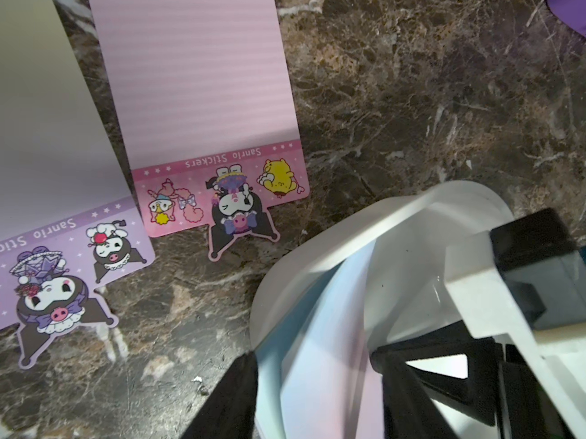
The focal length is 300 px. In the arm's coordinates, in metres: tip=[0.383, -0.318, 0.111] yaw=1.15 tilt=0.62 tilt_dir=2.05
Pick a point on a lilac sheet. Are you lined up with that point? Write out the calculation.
Lilac sheet: at (5, 167)
Going straight down, the gripper lands at: (251, 288)
Gap right in the picture ≈ -0.111 m
Gap up in the picture ≈ 0.063 m
Picture right, in the arm's axes = (cos(yaw), sin(yaw)) = (cos(1.15), sin(1.15)) = (0.408, 0.913)
Picture up, in the arm's axes = (-sin(yaw), cos(yaw)) = (-0.913, 0.408)
Move = gap right × picture right + gap up × picture up = -0.111 × (0.408, 0.913) + 0.063 × (-0.913, 0.408) = (-0.103, -0.076) m
New position = tip + move = (0.383, -0.318) + (-0.103, -0.076) = (0.280, -0.394) m
Length of the move = √((-0.103)² + (-0.076)²) = 0.128 m
Lined up (within 0.02 m)? 0.128 ≥ 0.02, so no
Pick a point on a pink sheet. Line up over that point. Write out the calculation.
Pink sheet: at (193, 75)
Going straight down, the gripper lands at: (251, 288)
Gap right in the picture ≈ -0.032 m
Gap up in the picture ≈ 0.113 m
Picture right, in the arm's axes = (cos(yaw), sin(yaw)) = (cos(1.15), sin(1.15)) = (0.408, 0.913)
Picture up, in the arm's axes = (-sin(yaw), cos(yaw)) = (-0.913, 0.408)
Move = gap right × picture right + gap up × picture up = -0.032 × (0.408, 0.913) + 0.113 × (-0.913, 0.408) = (-0.116, 0.017) m
New position = tip + move = (0.383, -0.318) + (-0.116, 0.017) = (0.267, -0.301) m
Length of the move = √((-0.116)² + 0.017²) = 0.117 m
Already lined up (within 0.02 m)? 0.117 ≥ 0.02, so no
